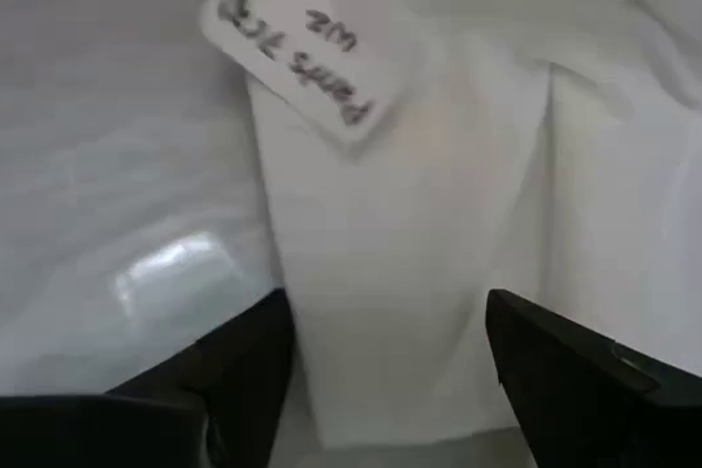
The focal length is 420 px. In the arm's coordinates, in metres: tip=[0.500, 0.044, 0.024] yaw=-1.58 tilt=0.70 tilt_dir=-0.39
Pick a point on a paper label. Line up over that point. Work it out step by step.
Paper label: at (302, 51)
Spot straight below the gripper: (375, 316)
Error right in the image ≈ -0.026 m
Error up in the image ≈ 0.075 m
Image right, in the arm's axes = (cos(yaw), sin(yaw)) = (cos(-1.58), sin(-1.58)) = (-0.009, -1.000)
Image up, in the arm's axes = (-sin(yaw), cos(yaw)) = (1.000, -0.009)
Move = error right × image right + error up × image up = -0.026 × (-0.009, -1.000) + 0.075 × (1.000, -0.009) = (0.075, 0.025) m
New position = tip + move = (0.500, 0.044) + (0.075, 0.025) = (0.575, 0.069) m
Distance to move = √(0.075² + 0.025²) = 0.079 m
Lined up before the move (within 0.02 m)? 0.079 ≥ 0.02, so no
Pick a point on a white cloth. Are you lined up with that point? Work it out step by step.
White cloth: at (536, 182)
Spot straight below the gripper: (375, 316)
Error right in the image ≈ 0.054 m
Error up in the image ≈ 0.044 m
Image right, in the arm's axes = (cos(yaw), sin(yaw)) = (cos(-1.58), sin(-1.58)) = (-0.009, -1.000)
Image up, in the arm's axes = (-sin(yaw), cos(yaw)) = (1.000, -0.009)
Move = error right × image right + error up × image up = 0.054 × (-0.009, -1.000) + 0.044 × (1.000, -0.009) = (0.044, -0.054) m
New position = tip + move = (0.500, 0.044) + (0.044, -0.054) = (0.544, -0.010) m
Distance to move = √(0.044² + (-0.054)²) = 0.070 m
Lined up (within 0.02 m)? 0.070 ≥ 0.02, so no
